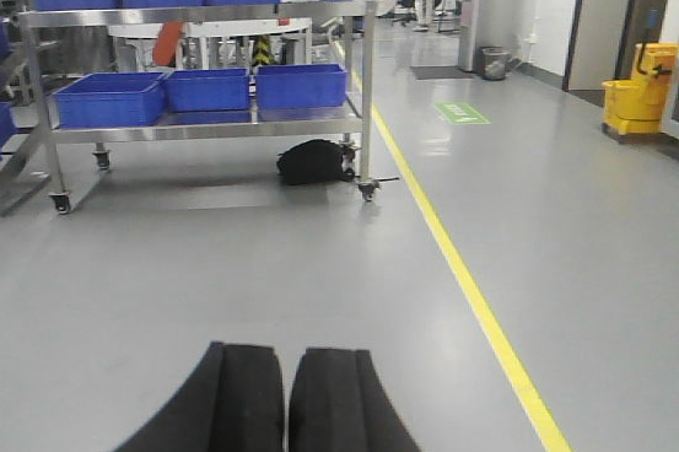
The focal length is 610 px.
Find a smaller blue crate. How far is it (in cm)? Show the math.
Pixel: (107, 100)
Endpoints: (57, 102), (165, 98)
Apparent span = √((165 − 57)² + (102 − 98)²) = 108 px
True span ≈ 48.8 cm
Distance = focal length × true span / apparent span = 610 × 48.8 / 108 = 275.6 cm
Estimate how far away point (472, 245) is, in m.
2.346
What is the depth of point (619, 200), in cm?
270.9
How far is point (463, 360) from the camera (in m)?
1.680
